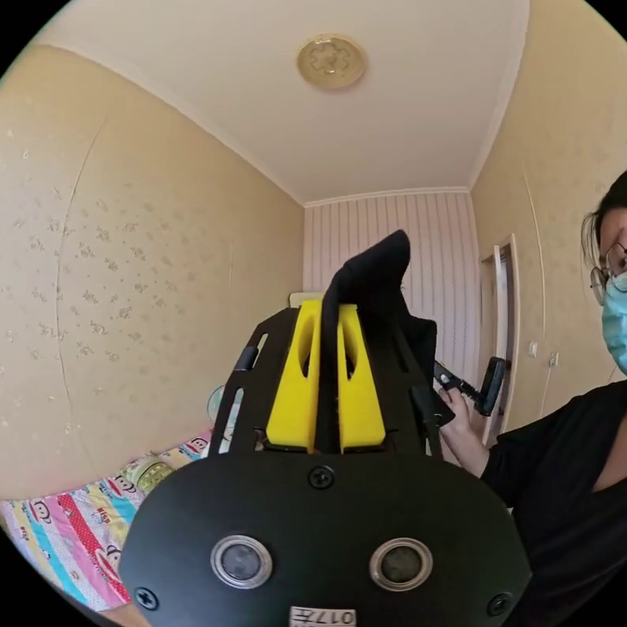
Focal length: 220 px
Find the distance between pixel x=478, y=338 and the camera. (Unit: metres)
2.52
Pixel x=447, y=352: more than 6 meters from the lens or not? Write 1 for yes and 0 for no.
0
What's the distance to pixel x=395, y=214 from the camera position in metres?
2.94
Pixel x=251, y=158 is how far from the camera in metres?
2.19
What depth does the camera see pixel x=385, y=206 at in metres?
2.99
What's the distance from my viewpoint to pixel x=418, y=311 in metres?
2.81
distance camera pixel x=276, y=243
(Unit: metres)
2.79
